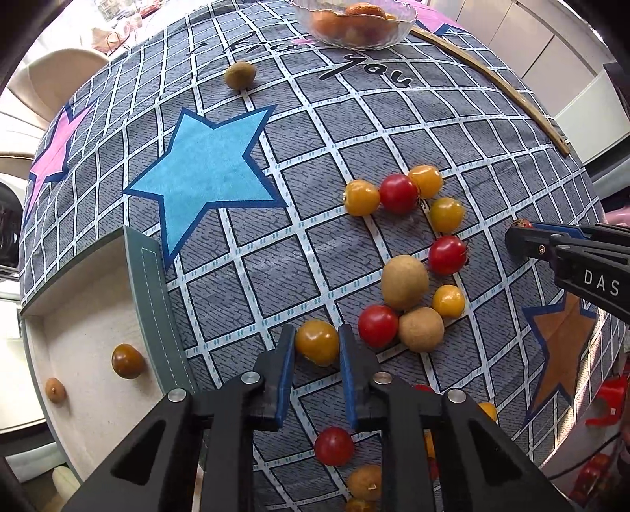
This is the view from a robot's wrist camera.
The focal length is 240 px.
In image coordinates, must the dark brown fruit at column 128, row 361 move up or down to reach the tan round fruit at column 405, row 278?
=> up
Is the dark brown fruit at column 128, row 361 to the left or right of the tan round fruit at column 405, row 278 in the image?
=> left
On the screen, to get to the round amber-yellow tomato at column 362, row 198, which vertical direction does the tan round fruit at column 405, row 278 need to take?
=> up
